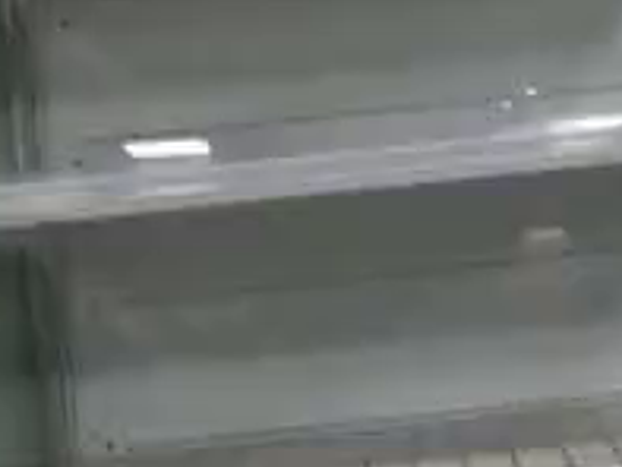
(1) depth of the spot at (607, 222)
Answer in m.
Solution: 1.42 metres
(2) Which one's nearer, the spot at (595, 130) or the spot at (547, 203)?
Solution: the spot at (595, 130)
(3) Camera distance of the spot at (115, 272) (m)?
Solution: 1.48 metres
